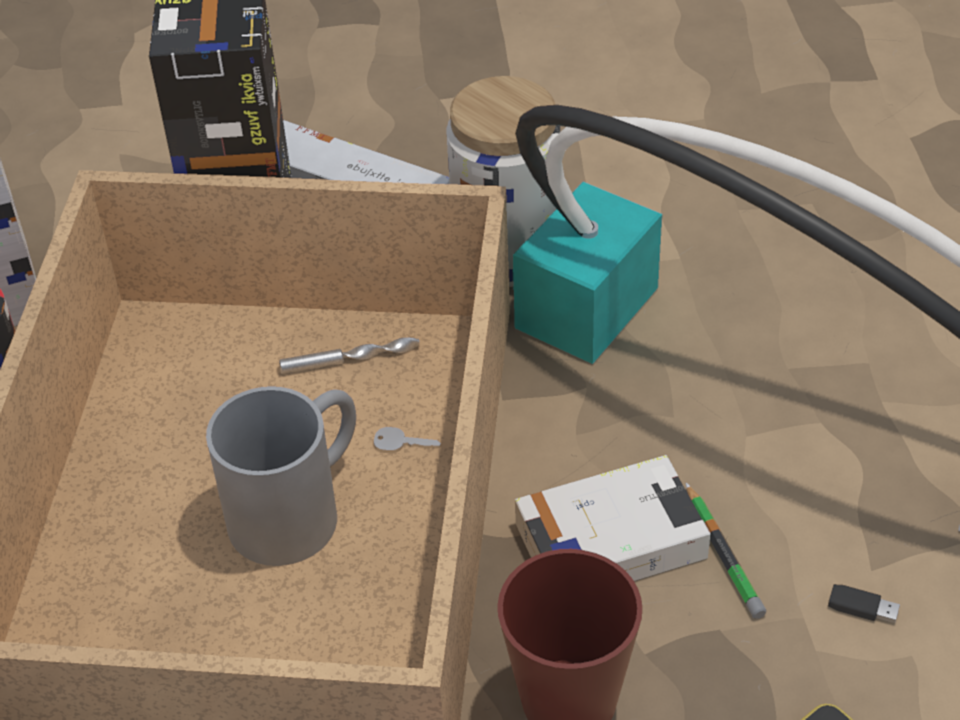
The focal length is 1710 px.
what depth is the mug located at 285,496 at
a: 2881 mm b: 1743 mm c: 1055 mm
c
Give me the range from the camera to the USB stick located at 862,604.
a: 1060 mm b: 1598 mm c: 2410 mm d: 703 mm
a
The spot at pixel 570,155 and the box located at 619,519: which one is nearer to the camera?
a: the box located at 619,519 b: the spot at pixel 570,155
a
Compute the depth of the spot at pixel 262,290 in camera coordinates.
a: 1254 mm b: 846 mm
a
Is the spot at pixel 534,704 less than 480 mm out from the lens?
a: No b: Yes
a
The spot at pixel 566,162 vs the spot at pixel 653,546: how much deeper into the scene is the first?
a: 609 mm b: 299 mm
b
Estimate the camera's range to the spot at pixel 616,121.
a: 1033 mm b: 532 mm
a
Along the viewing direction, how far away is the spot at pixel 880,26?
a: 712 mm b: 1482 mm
b
